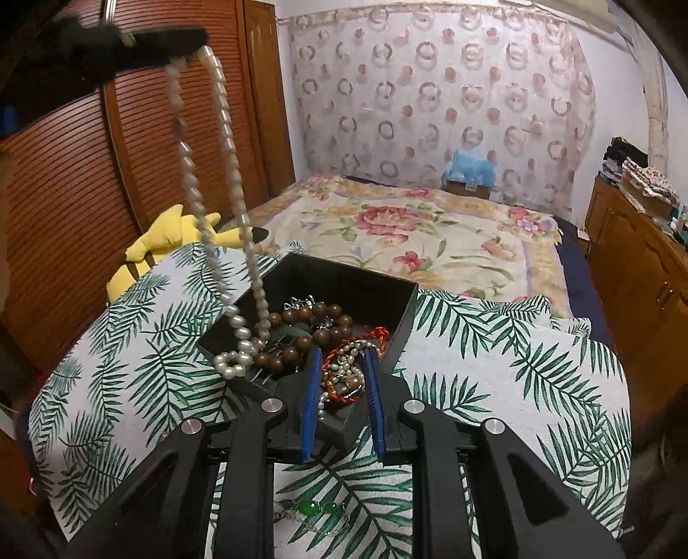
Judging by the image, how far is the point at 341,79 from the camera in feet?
5.101

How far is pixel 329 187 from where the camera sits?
1311 millimetres

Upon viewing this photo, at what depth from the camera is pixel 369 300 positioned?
0.228 meters

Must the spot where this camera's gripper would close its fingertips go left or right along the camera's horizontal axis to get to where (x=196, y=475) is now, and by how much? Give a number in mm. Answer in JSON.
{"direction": "left", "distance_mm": 38}

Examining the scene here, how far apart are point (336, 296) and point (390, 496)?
0.572 feet

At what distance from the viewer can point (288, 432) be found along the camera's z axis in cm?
6.8

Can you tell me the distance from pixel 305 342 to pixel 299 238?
812mm

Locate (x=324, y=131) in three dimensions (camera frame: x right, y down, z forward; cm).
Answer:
(-14.7, -131.2, 191.2)

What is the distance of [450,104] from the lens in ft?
4.533

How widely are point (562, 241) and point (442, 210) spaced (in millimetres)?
573

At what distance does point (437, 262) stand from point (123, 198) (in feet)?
3.699

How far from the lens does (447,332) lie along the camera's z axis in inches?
9.11

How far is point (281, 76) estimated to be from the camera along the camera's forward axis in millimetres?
1672

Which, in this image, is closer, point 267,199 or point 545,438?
point 545,438

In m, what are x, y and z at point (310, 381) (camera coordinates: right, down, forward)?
(-0.012, 0.034, 0.094)

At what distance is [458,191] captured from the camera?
154.6cm

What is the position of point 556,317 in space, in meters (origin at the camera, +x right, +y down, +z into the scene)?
(0.593, 0.077, 0.556)

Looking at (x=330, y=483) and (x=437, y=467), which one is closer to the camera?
(x=437, y=467)

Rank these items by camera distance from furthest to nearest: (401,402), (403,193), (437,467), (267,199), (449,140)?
(449,140), (267,199), (403,193), (401,402), (437,467)

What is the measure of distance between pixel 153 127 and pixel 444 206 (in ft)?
4.155

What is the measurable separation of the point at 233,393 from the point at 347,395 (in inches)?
3.94

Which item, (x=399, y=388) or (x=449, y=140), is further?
(x=449, y=140)

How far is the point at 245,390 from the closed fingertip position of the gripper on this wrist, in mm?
97

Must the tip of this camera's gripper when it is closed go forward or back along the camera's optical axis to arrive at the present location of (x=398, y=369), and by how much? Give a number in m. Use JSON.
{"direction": "forward", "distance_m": 0.080}

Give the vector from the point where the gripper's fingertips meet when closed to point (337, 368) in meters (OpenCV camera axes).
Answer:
(-0.005, 0.025, 0.072)

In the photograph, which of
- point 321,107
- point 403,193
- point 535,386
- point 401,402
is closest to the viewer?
point 401,402

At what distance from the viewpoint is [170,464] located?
0.160 feet
